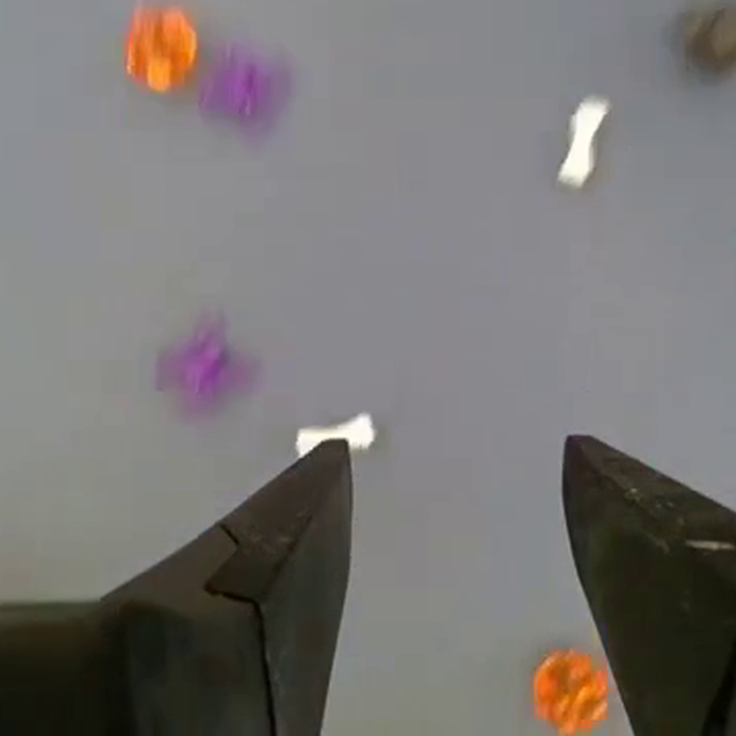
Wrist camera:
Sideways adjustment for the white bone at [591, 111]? It's 5.5 centimetres right.
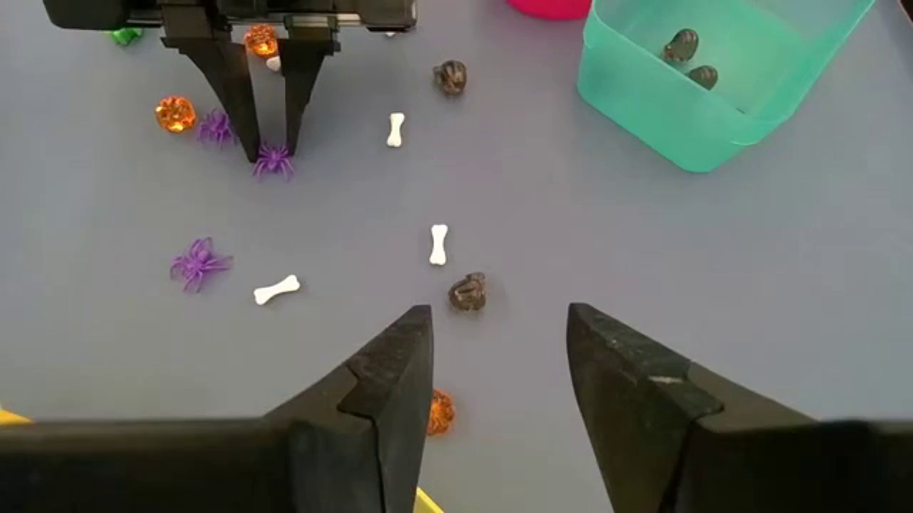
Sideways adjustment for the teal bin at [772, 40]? It's 23.1 centimetres right.
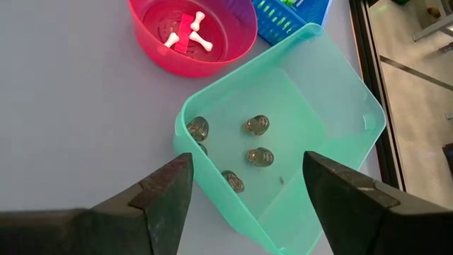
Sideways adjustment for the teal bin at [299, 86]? It's 7.8 centimetres right.
